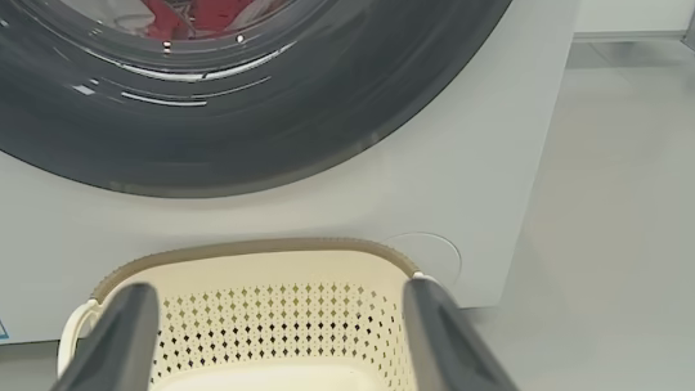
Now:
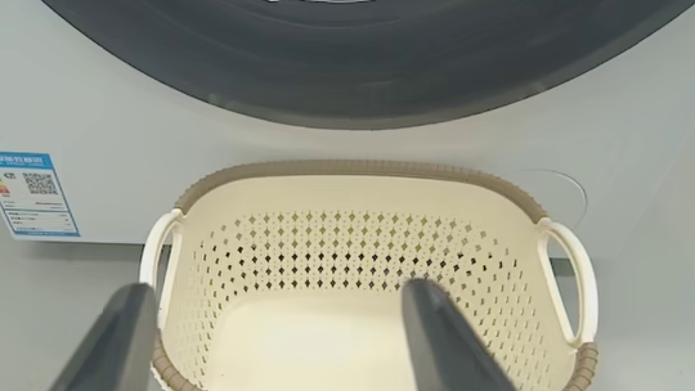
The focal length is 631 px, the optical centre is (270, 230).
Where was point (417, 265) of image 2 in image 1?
[323, 329]
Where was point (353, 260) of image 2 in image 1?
[265, 331]
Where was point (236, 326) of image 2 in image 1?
out of view
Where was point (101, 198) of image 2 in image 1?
[24, 299]
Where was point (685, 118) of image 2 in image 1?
[524, 175]
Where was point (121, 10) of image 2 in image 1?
[25, 129]
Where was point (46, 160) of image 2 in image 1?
out of view
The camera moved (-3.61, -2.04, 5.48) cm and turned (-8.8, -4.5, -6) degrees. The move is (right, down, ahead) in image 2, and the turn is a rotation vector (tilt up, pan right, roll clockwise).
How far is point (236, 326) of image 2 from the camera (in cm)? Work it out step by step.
Same point in image 1: out of view, so can't triangulate
Depth by eye ≈ 54.1 cm
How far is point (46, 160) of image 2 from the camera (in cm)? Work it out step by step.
Same point in image 1: out of view, so can't triangulate
Depth by eye ≈ 51.5 cm
